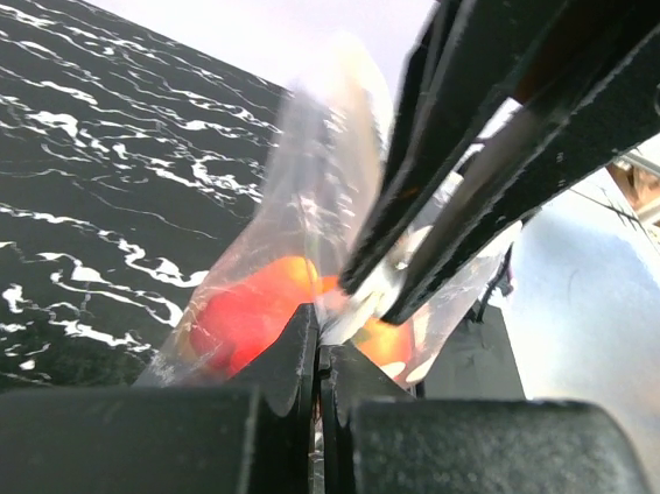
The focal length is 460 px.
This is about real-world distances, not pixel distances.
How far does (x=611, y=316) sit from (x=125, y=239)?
2.057ft

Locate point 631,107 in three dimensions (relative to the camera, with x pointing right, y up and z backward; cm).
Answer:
(5.4, 2.5, -8.1)

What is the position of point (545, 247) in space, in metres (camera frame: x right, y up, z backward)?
(0.322, -0.001, -0.681)

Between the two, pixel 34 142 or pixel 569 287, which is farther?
pixel 569 287

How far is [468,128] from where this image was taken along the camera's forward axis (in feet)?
0.306

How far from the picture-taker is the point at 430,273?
11.1cm

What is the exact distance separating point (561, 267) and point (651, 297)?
7.57 inches

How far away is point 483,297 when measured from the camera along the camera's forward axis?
51.7 cm

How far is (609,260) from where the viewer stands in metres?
0.748

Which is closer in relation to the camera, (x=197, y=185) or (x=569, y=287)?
(x=197, y=185)

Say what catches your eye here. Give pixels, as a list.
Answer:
- red-orange fruit [245,311]

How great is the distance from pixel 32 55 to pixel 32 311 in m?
0.329

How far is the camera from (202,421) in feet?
0.120

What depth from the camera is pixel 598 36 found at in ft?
0.310

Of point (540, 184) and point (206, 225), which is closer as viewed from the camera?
point (540, 184)

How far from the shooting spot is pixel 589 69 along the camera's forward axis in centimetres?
8.7

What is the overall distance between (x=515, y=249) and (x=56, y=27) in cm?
64.9

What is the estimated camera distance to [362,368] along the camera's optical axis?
0.297ft
